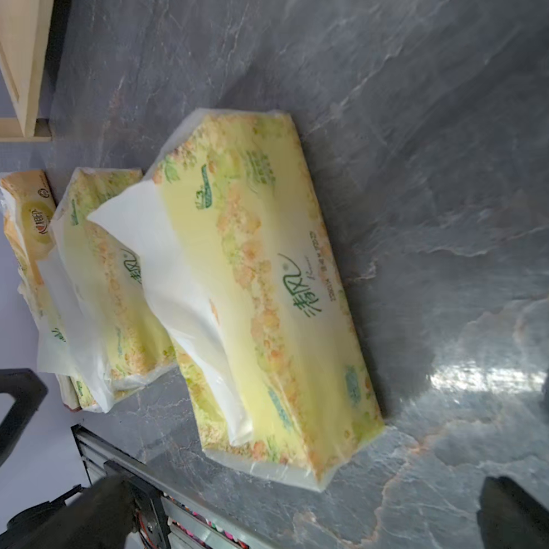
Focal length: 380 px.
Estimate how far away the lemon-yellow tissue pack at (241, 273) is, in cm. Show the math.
True size ≈ 12.3 cm
Endpoints: (173, 134), (337, 467)
Size in the image = sqrt((337 - 173)^2 + (467 - 134)^2) = 371 px
Depth = focal length * true size / size in the image = 380 * 12.3 / 371 = 12.6 cm
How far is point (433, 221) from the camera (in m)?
0.117
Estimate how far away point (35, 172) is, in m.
0.408
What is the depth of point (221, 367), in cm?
14.7
